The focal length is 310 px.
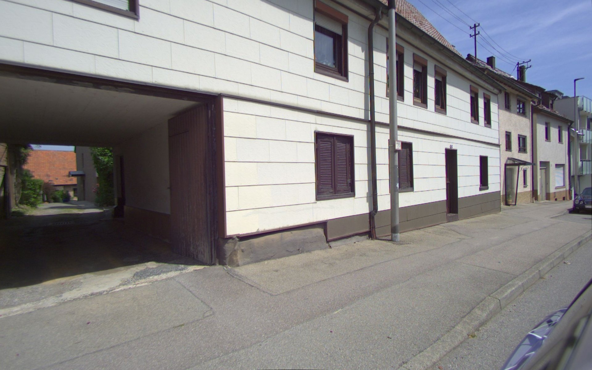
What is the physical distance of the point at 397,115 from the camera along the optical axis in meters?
7.65

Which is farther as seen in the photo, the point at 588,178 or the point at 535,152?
the point at 588,178

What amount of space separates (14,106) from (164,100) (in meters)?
2.24

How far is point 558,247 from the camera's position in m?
6.55

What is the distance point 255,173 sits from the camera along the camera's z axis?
15.5 ft

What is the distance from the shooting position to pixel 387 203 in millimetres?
7243

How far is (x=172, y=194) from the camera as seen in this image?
540 cm

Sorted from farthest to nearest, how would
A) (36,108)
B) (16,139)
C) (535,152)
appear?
(535,152) → (16,139) → (36,108)

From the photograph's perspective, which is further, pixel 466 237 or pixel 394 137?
pixel 466 237

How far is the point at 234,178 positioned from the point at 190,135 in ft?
3.51

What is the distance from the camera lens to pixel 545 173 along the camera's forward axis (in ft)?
75.6

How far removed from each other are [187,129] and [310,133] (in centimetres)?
214

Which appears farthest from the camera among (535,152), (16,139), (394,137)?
(535,152)

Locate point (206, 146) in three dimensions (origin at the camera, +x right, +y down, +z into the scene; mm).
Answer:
(-1271, -499, 4554)

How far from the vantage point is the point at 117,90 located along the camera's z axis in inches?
146

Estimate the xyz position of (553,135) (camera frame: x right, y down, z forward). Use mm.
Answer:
(20099, -3420, 23528)

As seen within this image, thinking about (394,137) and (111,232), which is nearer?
(394,137)

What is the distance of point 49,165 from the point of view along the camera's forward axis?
42332 millimetres

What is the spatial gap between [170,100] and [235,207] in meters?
1.85

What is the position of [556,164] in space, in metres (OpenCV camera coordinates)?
(20.66, -1.26, 23.91)

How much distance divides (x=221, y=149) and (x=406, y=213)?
211 inches

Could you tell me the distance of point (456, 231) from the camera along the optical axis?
824 cm

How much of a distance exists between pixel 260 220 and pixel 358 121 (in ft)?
10.3
